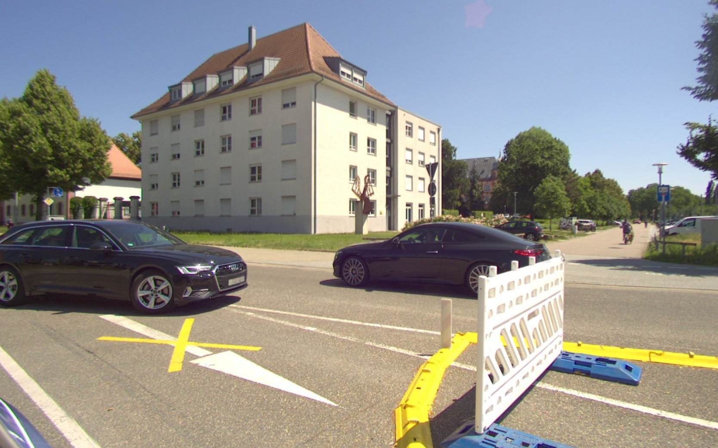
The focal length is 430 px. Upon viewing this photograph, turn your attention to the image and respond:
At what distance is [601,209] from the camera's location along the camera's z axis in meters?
75.8

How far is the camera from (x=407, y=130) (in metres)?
43.2

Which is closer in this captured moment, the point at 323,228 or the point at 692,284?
the point at 692,284

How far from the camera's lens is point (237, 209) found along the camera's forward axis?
3611 cm

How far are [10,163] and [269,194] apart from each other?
1988 cm

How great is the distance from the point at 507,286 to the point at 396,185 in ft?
114

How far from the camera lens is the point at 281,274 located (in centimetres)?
1205

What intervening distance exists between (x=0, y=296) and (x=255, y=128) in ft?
95.5

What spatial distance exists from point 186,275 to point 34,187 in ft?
93.3

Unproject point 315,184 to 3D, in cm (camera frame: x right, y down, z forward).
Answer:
(-322, -281, 3136)

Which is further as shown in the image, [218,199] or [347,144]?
[218,199]

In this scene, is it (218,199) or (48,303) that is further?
(218,199)

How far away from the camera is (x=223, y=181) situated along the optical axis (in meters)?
37.3

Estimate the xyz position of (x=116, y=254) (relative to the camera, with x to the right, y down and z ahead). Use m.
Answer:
(-3.72, 0.46, 6.59)

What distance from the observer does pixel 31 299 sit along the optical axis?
7.16 metres

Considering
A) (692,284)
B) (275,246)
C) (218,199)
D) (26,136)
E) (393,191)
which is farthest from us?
(393,191)

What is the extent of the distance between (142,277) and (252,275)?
1698 mm

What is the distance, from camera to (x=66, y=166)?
29.0 m

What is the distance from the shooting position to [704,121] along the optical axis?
57.2ft

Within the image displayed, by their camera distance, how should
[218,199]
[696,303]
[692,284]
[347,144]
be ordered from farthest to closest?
[218,199]
[347,144]
[692,284]
[696,303]

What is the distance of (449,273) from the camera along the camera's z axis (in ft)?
27.0

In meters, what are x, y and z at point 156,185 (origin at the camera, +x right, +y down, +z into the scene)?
(-20.55, -3.82, 43.30)

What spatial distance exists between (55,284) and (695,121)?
876 inches
